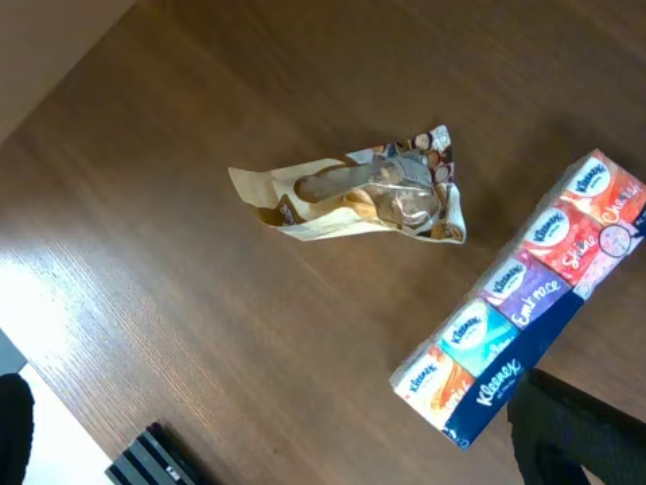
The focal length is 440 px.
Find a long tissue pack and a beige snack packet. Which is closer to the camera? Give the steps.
Long tissue pack: pixel (594, 217), depth ≈ 35.5 cm
Beige snack packet: pixel (378, 189), depth ≈ 39.2 cm
Comparison: 35.5 < 39.2
Answer: long tissue pack
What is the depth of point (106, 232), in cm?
47.5
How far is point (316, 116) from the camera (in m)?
0.460
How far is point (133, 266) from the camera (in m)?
0.466
